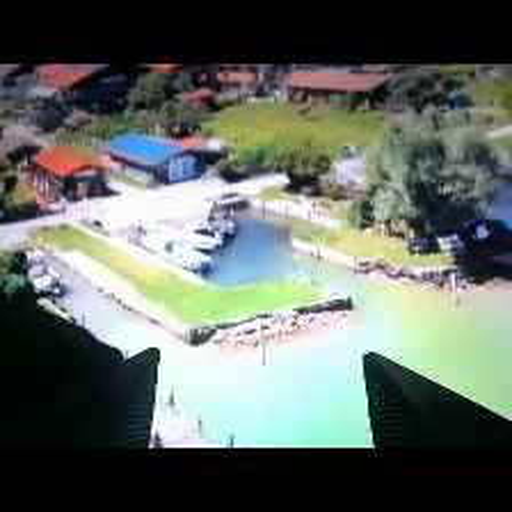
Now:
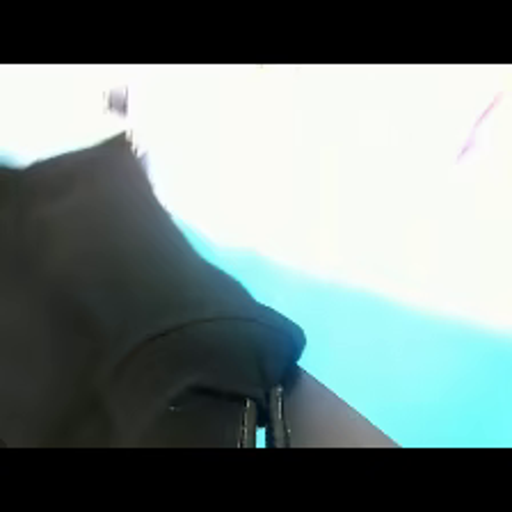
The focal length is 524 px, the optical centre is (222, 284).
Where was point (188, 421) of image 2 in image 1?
on the gripper
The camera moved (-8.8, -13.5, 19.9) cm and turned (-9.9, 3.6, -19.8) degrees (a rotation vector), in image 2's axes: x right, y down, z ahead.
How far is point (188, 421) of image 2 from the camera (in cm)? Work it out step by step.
Same point in image 1: it moves with the camera, so can't triangulate
Estimated depth ≈ 11.0 cm
